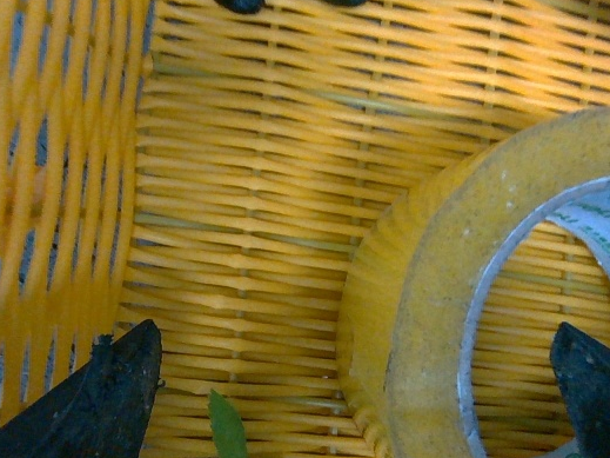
**Point (129, 362) — depth? (Unit: cm)**
It's roughly 8.3 cm from the lens.

**I'd like to know the distance between point (288, 211) and point (352, 347). (Unit: cm)**
It's about 4.4 cm.

**Could you estimate how far point (362, 400) is from the camera? (Unit: cm)**
About 10.6 cm from the camera.

**What's the camera depth reading for point (288, 211)? (Unit: cm)**
About 13.6 cm.

**How far back from the lens is point (352, 347)? (Unit: cm)**
Maybe 11.5 cm.

**Estimate how far from the lens point (530, 317) is. (Unit: cm)**
The camera is 14.3 cm from point (530, 317).

**So how far away from us is point (276, 183) in this picture? (Unit: cm)**
Its depth is about 13.6 cm.

**Straight-line distance, point (483, 146) to point (276, 183)? (Unit: cm)**
6.5 cm

